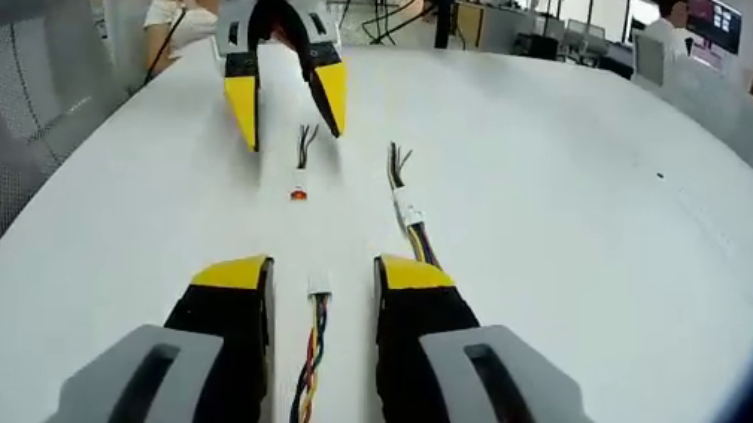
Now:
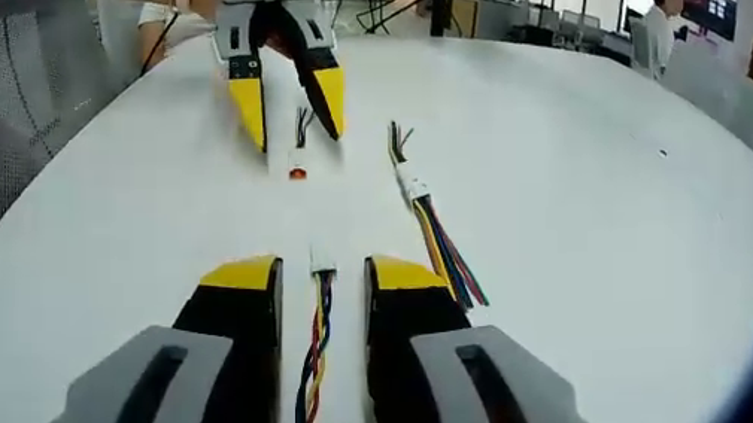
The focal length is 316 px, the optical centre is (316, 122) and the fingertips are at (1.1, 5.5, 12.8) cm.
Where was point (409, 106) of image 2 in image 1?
[410, 120]
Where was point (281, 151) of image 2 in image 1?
[280, 169]
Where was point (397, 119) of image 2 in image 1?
[397, 140]
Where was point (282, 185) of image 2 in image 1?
[281, 205]
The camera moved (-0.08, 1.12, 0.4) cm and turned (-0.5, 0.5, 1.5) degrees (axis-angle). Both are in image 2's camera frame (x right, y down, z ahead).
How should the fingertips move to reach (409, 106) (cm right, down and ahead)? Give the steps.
Same point in image 1: (410, 120)
Lens distortion: small
With the camera's turn undone = (410, 120) rotated by (0.5, -0.5, -1.5) degrees = (407, 115)
Parallax in y = 115 - 106 = 9 px, too small to triangulate
Estimated depth ~ 28.1 cm
Right of the camera ~ 8.5 cm
Down from the camera ~ -1.5 cm
Offset = (right, down, depth) - fingertips = (8.5, -1.5, 28.1) - (1.1, 5.5, 12.8) = (7.4, -7.0, 15.3) cm
Between the fingers? no
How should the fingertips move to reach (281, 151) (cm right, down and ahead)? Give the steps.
Same point in image 1: (280, 169)
Lens distortion: small
With the camera's turn undone = (280, 169) rotated by (0.5, -0.5, -1.5) degrees = (278, 167)
Parallax in y = 167 - 151 = 16 px
Pixels from centre = 167 - 122 = 45 px
Depth = (focal length * move down - pixels from centre * move ahead) / parallax = (316 * 1.12 - 45 * 0.4) / 16 = (353.92 - 18) / 16 = 335.92 / 16 = 21.0 cm
Right of the camera = (x - centre x) * depth / focal length = (281 - 316) * 21.0 / 316 = -2.3 cm
Down from the camera = (y - centre y) * depth / focal length = (151 - 122) * 21.0 / 316 = 1.9 cm
Offset = (right, down, depth) - fingertips = (-2.3, 1.9, 21.0) - (1.1, 5.5, 12.8) = (-3.4, -3.6, 8.2) cm
Between the fingers? no
